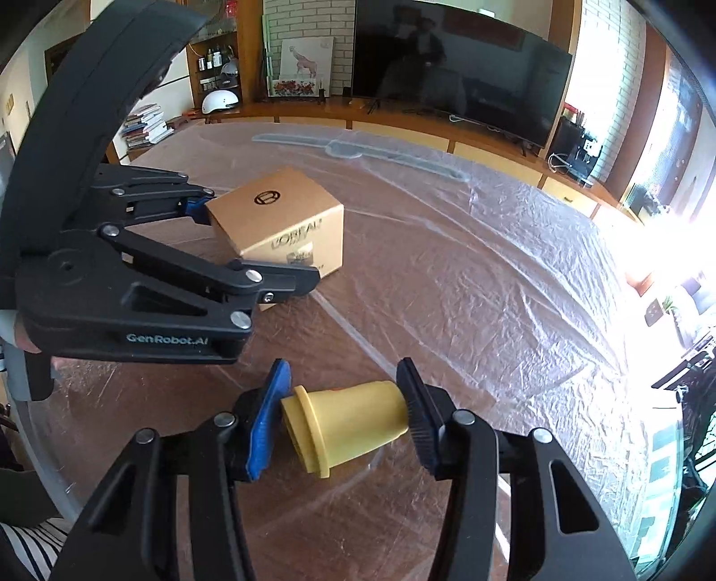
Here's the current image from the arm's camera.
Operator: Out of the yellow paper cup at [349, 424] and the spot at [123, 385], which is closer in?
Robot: The yellow paper cup at [349, 424]
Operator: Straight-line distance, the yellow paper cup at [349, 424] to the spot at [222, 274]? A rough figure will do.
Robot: Approx. 7 centimeters
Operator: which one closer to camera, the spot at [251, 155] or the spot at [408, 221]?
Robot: The spot at [408, 221]
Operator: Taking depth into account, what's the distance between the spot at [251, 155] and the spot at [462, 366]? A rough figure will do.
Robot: Approx. 29 centimeters
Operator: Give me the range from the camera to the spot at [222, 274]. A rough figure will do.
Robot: Approx. 9 centimeters
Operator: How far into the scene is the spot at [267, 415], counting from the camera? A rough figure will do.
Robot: Approx. 8 centimeters
